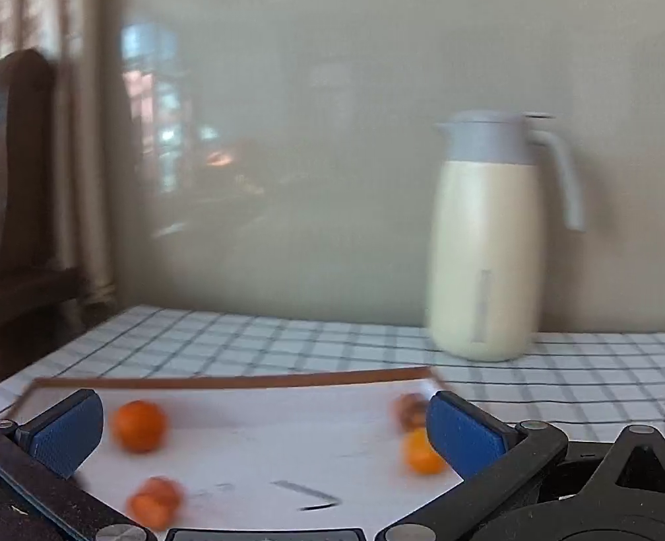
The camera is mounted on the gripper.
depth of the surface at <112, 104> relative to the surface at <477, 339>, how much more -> around 0.167 m
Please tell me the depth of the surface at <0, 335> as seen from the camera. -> around 0.526 m
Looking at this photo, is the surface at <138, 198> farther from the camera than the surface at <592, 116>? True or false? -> true
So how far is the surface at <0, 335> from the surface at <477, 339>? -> around 0.582 m
